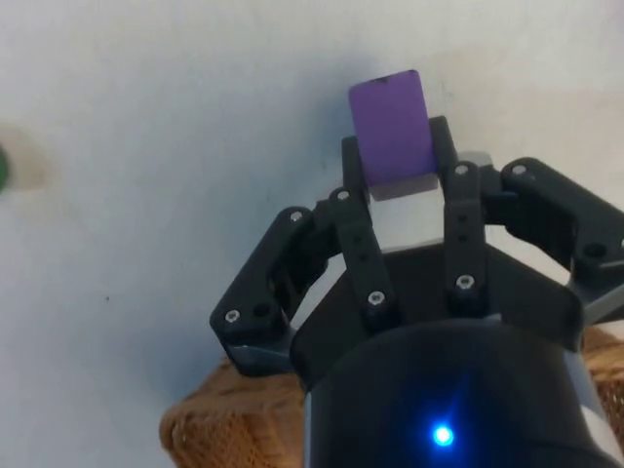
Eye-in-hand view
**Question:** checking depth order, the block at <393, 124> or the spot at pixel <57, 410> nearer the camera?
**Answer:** The block at <393, 124> is nearer.

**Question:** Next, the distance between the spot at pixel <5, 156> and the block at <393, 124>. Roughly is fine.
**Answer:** Estimated: 22cm.

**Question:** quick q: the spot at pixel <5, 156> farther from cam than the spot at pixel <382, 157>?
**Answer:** Yes.

